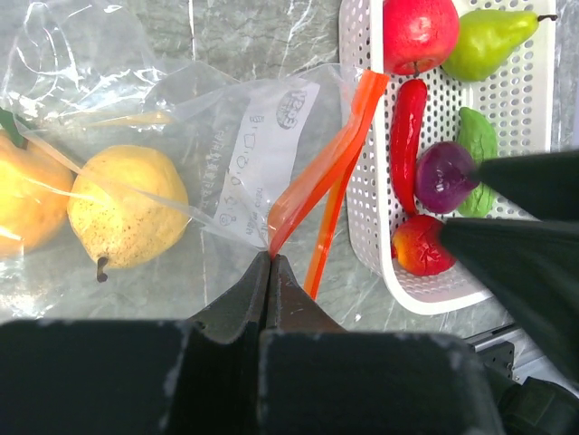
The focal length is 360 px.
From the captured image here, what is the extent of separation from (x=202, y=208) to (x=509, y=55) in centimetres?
35.5

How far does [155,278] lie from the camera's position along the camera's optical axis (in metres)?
0.302

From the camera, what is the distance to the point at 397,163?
0.374 meters

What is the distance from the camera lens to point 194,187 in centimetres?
30.8

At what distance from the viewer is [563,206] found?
0.637ft

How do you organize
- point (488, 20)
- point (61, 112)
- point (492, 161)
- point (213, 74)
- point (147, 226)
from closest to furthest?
point (492, 161) → point (147, 226) → point (61, 112) → point (213, 74) → point (488, 20)

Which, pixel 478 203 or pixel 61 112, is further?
pixel 478 203

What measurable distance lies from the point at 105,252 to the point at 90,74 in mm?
138

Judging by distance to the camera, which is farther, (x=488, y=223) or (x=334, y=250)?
(x=334, y=250)

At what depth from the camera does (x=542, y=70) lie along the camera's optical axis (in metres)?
0.374

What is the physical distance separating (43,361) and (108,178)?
221mm

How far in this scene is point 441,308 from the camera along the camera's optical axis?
1.116 feet

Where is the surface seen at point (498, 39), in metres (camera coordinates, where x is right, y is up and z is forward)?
(0.212, 0.181, 0.351)

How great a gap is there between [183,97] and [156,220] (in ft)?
0.380

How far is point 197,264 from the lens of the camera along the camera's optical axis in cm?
31.7

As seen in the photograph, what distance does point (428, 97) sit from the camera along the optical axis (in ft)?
1.350

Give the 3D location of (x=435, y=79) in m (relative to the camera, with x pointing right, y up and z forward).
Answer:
(0.172, 0.164, 0.410)
